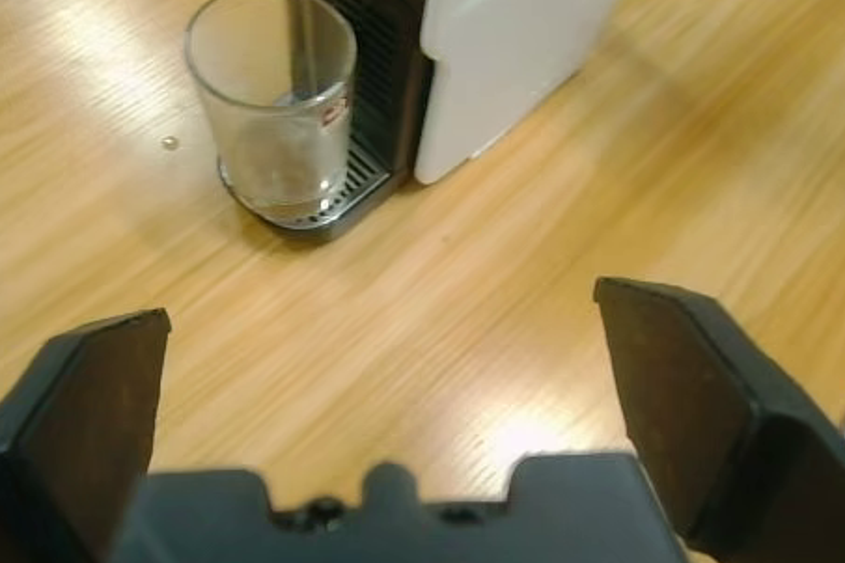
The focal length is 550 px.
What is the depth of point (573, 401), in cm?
30.7
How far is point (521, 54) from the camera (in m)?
0.30
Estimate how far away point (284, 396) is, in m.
0.29
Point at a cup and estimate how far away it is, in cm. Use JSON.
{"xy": [269, 49], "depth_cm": 27.9}
